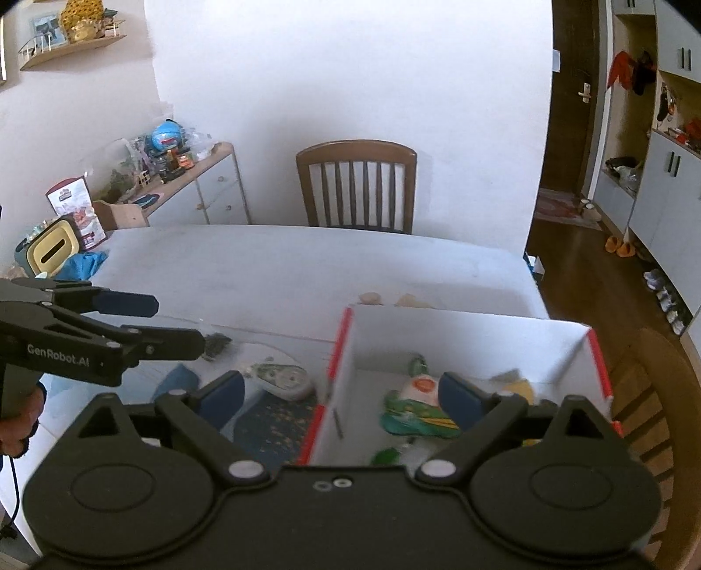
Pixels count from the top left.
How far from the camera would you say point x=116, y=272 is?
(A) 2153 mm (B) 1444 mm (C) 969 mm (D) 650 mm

D

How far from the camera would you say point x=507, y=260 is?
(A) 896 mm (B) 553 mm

B

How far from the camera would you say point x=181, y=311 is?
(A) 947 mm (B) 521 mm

B

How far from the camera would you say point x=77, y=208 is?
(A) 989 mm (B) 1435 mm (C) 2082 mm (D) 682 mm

D

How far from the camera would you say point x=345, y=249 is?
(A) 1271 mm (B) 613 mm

B

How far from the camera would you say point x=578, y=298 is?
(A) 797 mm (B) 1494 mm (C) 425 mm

B

